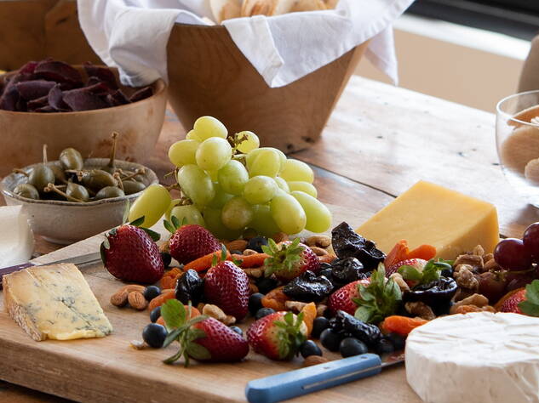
A string stretched from the wooden bowl at (247, 90) to the block of cheddar cheese at (434, 222) would measure 11.0 inches.
